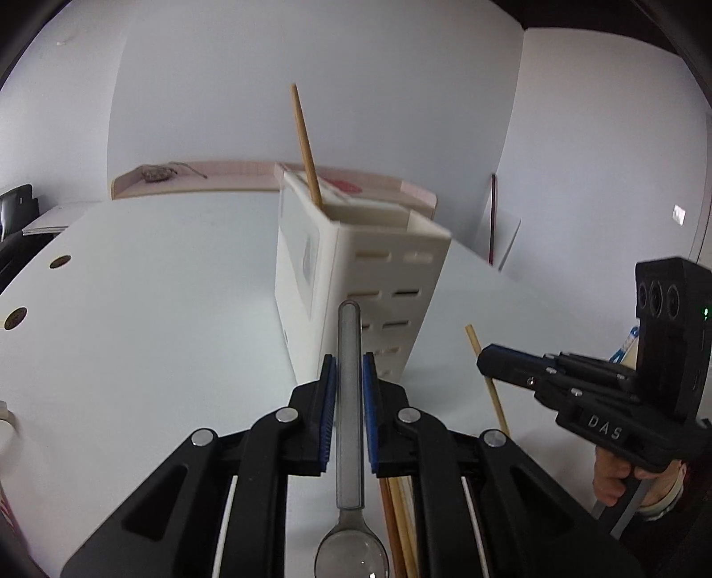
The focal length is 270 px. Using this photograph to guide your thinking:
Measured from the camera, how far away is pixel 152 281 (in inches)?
12.86

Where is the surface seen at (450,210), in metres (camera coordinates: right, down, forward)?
(0.690, -0.630, 1.814)

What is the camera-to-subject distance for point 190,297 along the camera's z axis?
0.32m

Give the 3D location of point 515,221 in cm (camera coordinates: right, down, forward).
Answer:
(112.8, -54.4, 162.9)

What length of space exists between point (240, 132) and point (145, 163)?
0.55 m

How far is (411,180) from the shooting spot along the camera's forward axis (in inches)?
62.73

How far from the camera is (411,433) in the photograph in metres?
0.08

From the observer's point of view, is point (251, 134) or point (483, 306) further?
point (251, 134)

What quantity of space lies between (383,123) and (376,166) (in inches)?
10.69

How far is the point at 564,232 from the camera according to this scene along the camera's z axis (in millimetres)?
1285

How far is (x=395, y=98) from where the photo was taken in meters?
1.26

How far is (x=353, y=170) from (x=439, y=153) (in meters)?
0.60

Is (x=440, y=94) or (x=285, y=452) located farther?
(x=440, y=94)

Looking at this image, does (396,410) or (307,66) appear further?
(307,66)

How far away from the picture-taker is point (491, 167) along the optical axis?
170.3cm

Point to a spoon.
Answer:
(349, 418)

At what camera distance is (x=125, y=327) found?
24.0cm

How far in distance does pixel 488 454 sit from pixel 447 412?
8.18 inches
